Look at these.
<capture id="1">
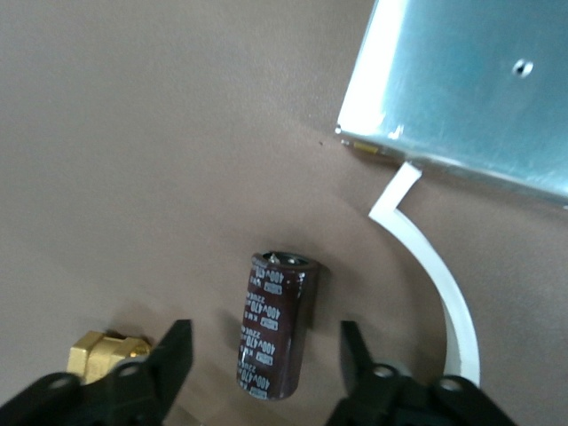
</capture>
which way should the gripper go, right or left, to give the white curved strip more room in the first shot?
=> left
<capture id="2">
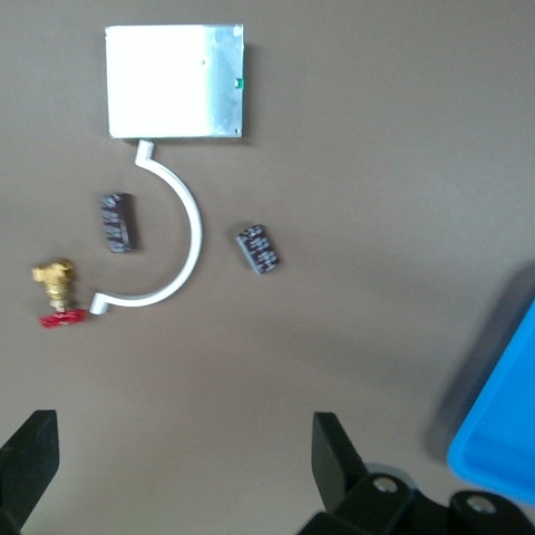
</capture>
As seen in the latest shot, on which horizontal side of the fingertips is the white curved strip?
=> left
